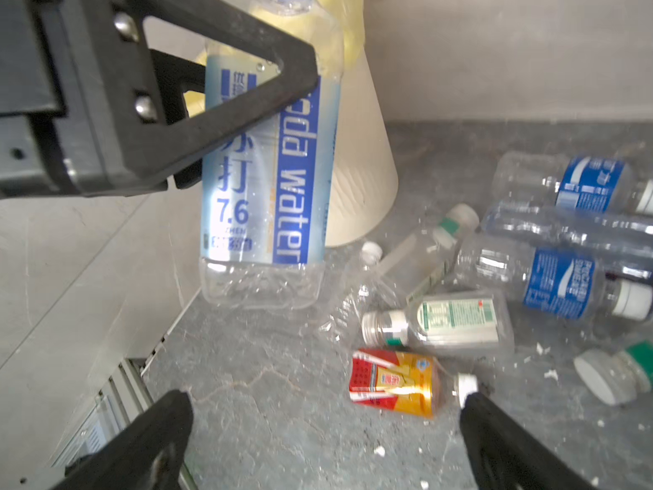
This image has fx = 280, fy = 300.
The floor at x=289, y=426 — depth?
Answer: about 38.5cm
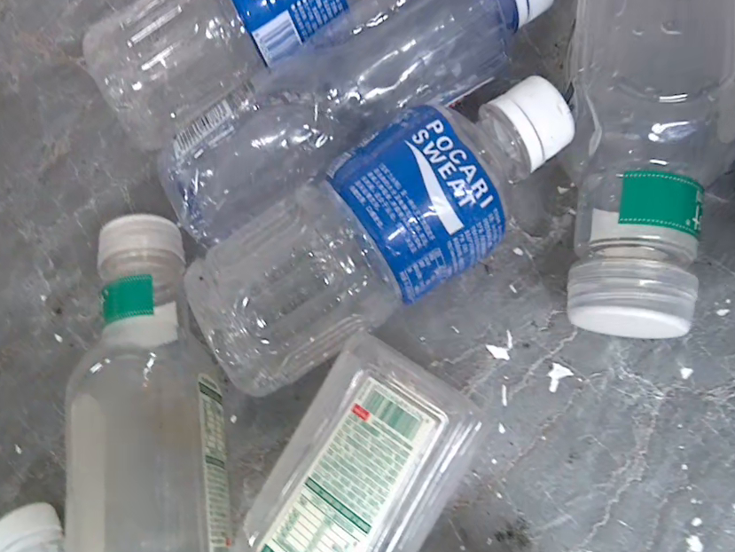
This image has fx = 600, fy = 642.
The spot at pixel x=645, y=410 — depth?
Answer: about 25.3cm
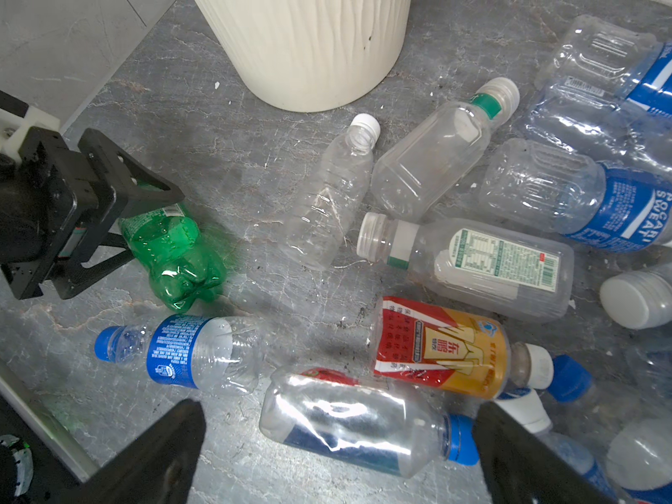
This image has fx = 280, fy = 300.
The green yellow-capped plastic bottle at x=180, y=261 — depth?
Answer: about 25.1cm
